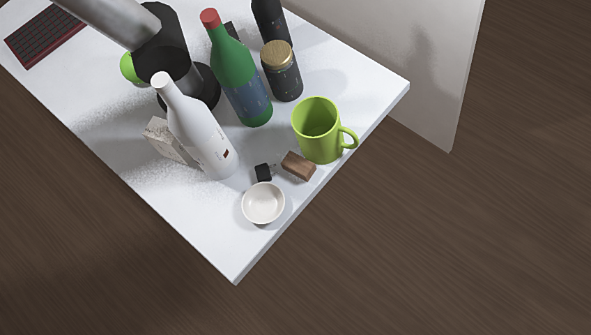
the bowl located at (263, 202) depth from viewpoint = 973 mm
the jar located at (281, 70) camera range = 960 mm
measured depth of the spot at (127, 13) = 838 mm
